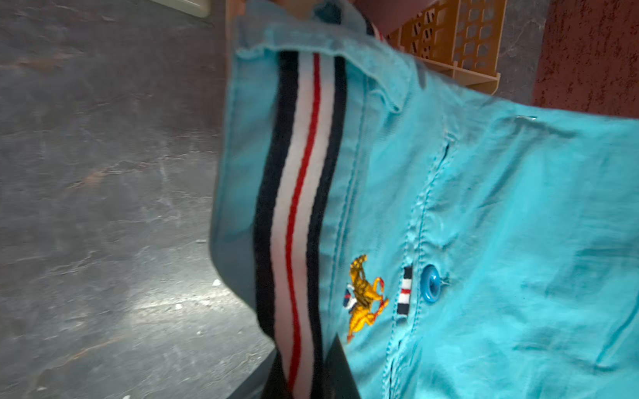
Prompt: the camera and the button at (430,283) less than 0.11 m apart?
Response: no

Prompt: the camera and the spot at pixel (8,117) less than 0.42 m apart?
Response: yes

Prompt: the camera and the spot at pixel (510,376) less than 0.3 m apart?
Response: yes

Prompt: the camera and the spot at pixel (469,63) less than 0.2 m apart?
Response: no

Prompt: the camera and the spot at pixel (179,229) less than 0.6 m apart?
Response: yes

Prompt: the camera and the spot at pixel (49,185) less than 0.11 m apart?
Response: no

